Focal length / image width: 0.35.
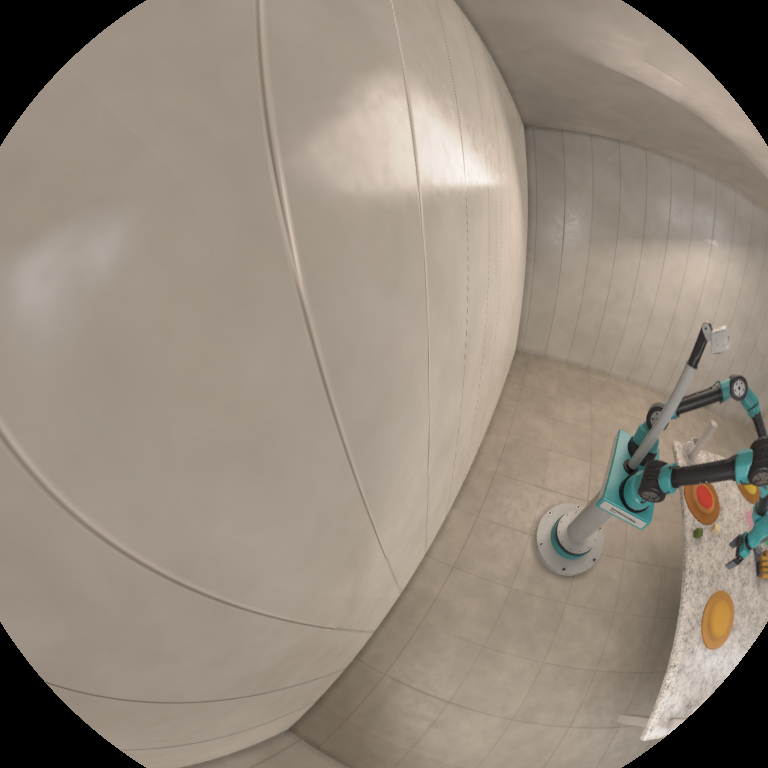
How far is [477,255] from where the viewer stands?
2.550ft

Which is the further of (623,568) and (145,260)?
(623,568)

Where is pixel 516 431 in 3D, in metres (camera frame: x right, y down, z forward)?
(1.165, 0.418, 2.177)

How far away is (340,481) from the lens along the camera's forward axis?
16.53 inches

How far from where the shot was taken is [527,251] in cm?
242.6

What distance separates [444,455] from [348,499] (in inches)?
25.35

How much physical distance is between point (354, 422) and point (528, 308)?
3.097 meters

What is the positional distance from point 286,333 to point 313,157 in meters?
0.195

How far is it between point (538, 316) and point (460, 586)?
9.350ft

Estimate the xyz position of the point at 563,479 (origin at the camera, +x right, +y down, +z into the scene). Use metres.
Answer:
(1.396, 0.743, 1.708)

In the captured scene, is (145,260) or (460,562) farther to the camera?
(460,562)

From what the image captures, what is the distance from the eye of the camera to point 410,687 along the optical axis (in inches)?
31.05

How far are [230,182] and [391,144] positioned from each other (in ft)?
0.903

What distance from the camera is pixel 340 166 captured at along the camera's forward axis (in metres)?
0.243

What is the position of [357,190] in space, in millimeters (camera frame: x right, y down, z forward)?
(-33, -241, 279)

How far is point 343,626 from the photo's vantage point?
643mm

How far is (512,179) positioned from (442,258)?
1.310 meters

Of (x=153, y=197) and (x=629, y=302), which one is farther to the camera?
(x=629, y=302)

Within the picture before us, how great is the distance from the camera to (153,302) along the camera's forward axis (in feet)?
0.460

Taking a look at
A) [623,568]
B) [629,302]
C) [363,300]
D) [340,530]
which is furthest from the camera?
[629,302]

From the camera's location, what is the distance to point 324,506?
1.301ft

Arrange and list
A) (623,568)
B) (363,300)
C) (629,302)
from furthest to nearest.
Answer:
1. (629,302)
2. (623,568)
3. (363,300)

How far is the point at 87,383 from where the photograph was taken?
106 mm
